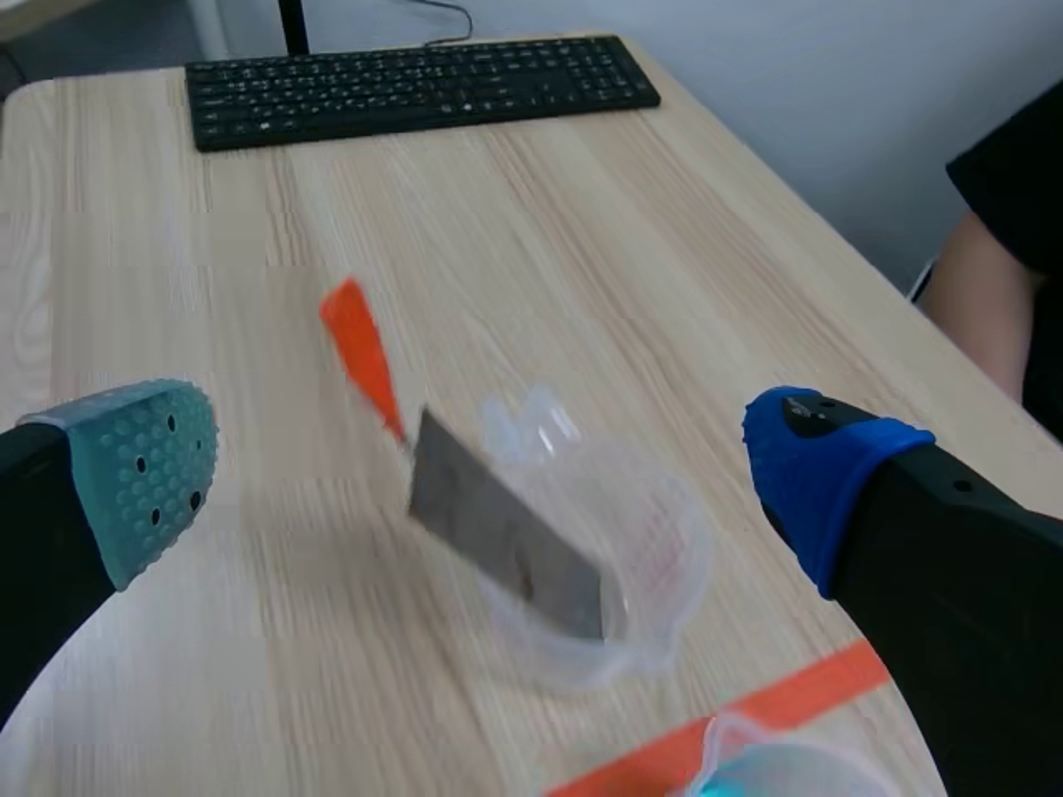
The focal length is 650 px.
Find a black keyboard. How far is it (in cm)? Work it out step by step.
Pixel: (417, 85)
Endpoints: (190, 108), (642, 70)
Size in pixels = √((642 - 190)² + (108 - 70)²) = 454 px
Real size ≈ 41.9 cm
Distance from the camera = focal length × real size / size in pixels = 650 × 41.9 / 454 = 60.0 cm
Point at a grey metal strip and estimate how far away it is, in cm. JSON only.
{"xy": [502, 528], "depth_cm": 25.8}
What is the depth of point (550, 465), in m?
0.371
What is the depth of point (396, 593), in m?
0.316
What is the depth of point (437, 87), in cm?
59.1
